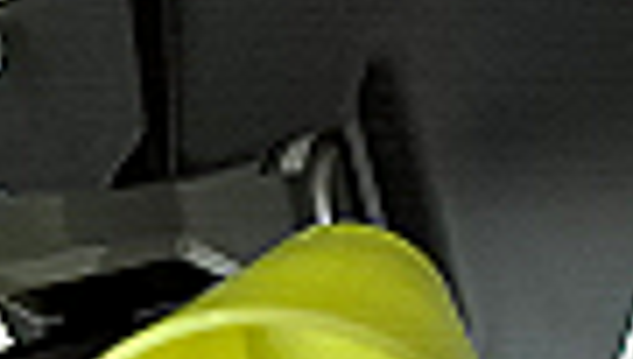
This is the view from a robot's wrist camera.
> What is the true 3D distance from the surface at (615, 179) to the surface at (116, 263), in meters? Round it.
roughly 0.28 m
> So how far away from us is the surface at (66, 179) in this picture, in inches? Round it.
23 in.
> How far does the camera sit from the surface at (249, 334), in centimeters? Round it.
Its depth is about 18 cm.
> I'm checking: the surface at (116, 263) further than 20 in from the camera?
nope
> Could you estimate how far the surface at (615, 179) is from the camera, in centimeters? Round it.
It's roughly 36 cm from the lens.
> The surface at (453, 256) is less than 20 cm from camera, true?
nope
